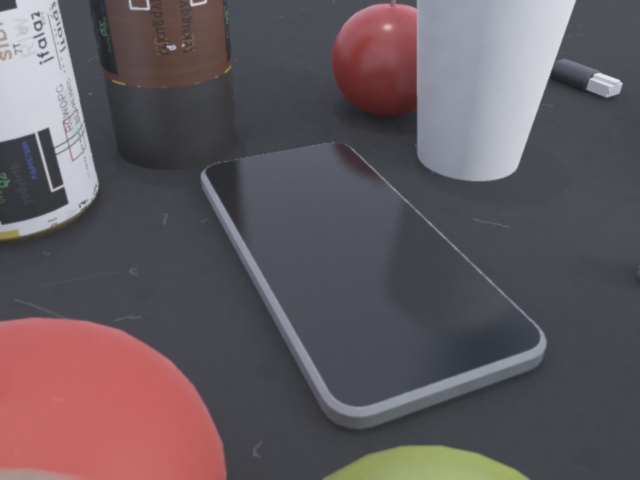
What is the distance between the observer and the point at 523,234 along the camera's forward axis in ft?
0.809

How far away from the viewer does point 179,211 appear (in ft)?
0.846

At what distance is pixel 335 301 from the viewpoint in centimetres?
19.9

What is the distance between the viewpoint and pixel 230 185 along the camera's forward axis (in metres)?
0.260

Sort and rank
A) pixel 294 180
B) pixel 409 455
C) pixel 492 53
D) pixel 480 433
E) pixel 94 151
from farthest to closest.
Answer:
pixel 94 151
pixel 294 180
pixel 492 53
pixel 480 433
pixel 409 455

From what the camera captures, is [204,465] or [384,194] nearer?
[204,465]

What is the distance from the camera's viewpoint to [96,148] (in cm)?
30.5

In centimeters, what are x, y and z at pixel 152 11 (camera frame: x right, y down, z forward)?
(-6.7, -9.2, 24.6)

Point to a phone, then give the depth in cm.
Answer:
[365, 285], 20.6 cm

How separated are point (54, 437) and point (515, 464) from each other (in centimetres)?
11.8

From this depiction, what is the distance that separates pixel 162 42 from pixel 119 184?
66mm

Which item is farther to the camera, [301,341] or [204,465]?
[301,341]

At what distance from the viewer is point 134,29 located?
251 mm

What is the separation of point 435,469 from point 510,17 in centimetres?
19.0

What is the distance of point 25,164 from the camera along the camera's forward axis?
0.724 ft

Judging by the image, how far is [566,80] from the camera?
378 millimetres

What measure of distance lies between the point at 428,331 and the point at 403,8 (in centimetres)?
19.5

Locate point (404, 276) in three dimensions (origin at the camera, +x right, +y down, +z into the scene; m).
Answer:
(0.029, 0.013, 0.210)
